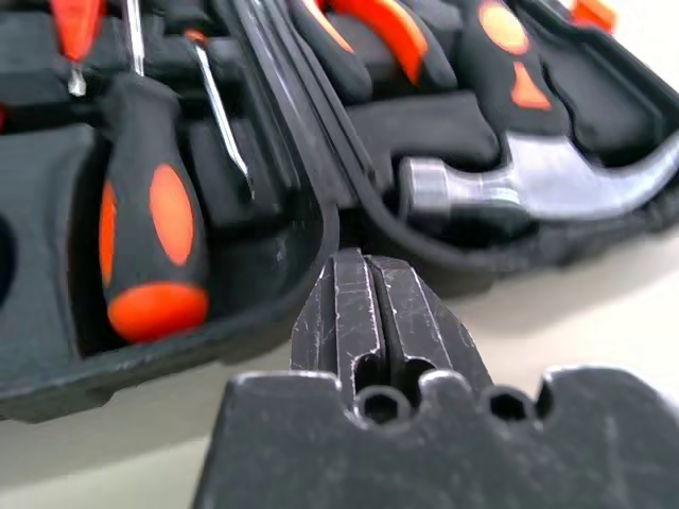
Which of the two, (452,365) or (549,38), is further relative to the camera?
(549,38)

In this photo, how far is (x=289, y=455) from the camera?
0.142ft

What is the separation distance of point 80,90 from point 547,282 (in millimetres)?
182

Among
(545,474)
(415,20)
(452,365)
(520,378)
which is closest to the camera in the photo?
(545,474)

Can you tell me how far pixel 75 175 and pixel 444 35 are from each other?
0.156m

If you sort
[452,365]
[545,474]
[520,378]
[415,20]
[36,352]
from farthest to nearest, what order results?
[415,20], [520,378], [36,352], [452,365], [545,474]

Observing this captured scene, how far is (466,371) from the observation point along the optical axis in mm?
61

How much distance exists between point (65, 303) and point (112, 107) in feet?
0.232

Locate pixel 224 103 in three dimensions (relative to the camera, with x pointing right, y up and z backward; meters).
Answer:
(-0.040, 0.055, -0.154)

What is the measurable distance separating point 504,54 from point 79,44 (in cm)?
16.6

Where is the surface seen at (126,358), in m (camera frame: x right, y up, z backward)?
(-0.048, -0.025, -0.096)

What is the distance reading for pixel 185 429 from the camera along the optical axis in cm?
11.4

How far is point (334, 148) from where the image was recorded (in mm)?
133

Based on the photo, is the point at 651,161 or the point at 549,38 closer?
the point at 651,161

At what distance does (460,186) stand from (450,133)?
0.090 ft

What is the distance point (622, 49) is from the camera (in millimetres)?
190

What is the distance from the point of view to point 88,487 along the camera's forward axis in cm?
10.3

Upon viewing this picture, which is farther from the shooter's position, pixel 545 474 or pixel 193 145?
pixel 193 145

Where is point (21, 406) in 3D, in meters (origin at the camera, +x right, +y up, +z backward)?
(-0.069, -0.034, -0.091)

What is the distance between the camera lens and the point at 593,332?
146mm

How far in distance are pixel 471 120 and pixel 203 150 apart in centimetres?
9.8

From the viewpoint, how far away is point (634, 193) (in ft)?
0.477

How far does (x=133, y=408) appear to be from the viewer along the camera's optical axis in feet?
0.381
